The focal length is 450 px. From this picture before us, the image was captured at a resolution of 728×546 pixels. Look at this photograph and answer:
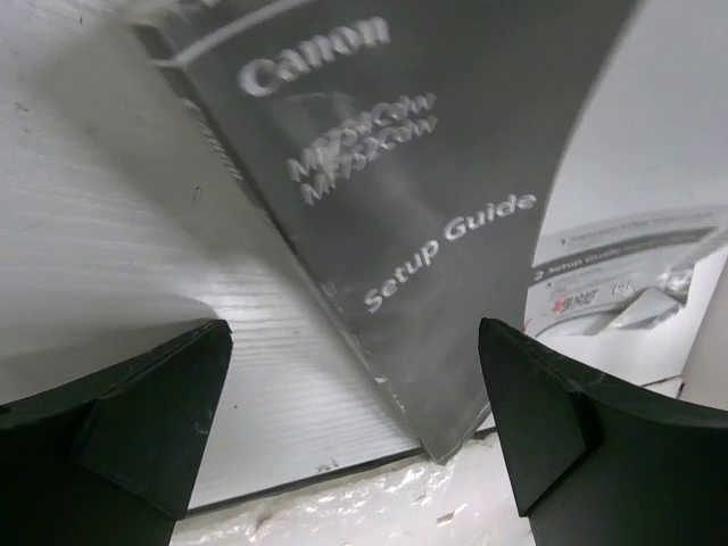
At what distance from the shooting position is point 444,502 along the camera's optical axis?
0.294 m

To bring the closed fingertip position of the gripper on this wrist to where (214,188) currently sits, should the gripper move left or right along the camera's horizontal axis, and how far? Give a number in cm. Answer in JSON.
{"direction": "left", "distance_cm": 4.1}

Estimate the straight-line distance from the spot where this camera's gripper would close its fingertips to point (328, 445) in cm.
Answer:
8.2

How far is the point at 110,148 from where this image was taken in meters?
0.115

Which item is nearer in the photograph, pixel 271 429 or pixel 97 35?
pixel 97 35

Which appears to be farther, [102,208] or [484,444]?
[484,444]

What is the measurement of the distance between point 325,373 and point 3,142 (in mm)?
131

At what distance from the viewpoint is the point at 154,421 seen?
3.85 inches

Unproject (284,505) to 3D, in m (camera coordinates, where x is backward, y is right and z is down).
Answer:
(-0.197, -0.037, 0.101)

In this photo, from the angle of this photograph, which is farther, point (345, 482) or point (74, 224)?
point (345, 482)

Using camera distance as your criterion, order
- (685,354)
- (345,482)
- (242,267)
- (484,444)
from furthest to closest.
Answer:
(685,354) → (484,444) → (345,482) → (242,267)

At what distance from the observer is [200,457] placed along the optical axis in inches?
4.94

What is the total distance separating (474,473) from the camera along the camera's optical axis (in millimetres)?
310

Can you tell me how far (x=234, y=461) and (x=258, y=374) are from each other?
3.7cm

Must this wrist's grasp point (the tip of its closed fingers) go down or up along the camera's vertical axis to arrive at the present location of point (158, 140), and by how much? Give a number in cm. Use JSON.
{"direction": "up", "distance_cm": 5.4}

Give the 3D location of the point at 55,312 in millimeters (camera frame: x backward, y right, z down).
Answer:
(-117, -83, 9)

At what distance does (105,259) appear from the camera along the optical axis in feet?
0.399

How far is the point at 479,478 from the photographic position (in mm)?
318

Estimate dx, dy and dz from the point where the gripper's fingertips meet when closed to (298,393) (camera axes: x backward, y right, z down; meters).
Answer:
(-0.033, -0.022, 0.030)

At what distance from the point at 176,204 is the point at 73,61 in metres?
0.041

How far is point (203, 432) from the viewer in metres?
0.127

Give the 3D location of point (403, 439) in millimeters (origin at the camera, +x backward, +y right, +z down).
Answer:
(-244, 20, 88)

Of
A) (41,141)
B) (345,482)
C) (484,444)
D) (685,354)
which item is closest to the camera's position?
(41,141)

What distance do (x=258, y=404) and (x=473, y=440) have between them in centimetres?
17.8

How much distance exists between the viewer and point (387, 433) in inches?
9.14

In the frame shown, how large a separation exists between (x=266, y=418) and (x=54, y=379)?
7.6 cm

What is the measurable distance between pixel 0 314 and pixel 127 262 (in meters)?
0.031
